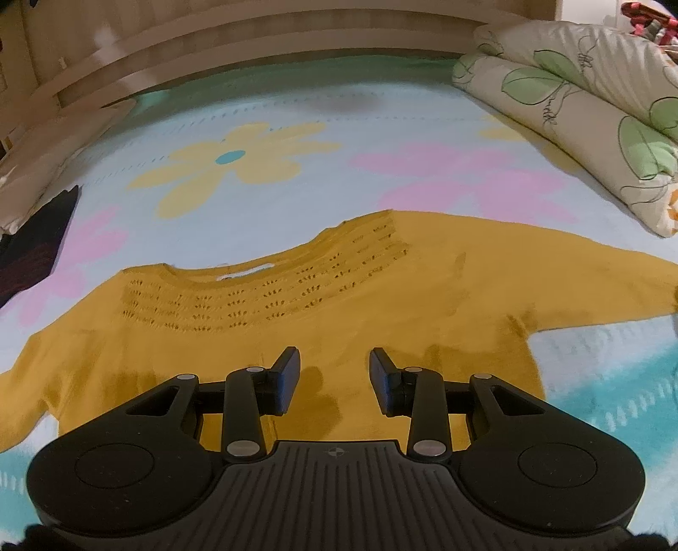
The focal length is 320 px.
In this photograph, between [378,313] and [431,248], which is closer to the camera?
[378,313]

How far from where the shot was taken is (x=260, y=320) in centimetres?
24.6

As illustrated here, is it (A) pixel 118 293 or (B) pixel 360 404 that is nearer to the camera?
(B) pixel 360 404

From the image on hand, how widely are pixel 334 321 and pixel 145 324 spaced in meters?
0.174

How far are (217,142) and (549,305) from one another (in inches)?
21.37

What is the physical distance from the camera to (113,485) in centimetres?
4.1

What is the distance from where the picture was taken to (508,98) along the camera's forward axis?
0.483 meters

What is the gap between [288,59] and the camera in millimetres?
798

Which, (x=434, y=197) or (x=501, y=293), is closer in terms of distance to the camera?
(x=501, y=293)

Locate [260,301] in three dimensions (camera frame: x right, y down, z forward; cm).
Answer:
(-6.3, 1.3, 25.7)

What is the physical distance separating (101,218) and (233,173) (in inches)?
8.93

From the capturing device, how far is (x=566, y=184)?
0.364 metres

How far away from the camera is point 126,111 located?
2.361ft

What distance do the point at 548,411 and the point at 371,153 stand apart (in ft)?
1.357

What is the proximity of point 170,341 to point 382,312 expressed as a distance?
0.177 metres

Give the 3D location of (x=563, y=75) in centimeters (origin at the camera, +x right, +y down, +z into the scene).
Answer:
(41.9, -38.7, 36.8)

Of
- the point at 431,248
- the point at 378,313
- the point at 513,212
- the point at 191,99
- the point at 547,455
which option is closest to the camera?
the point at 547,455

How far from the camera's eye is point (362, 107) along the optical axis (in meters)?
0.542

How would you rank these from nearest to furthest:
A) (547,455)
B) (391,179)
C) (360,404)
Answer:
(547,455) < (360,404) < (391,179)

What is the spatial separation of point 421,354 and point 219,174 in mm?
367

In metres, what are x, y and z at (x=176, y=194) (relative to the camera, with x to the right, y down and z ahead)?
(-0.228, -0.130, 0.396)

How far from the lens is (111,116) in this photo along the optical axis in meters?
0.688

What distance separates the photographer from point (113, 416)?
0.062m
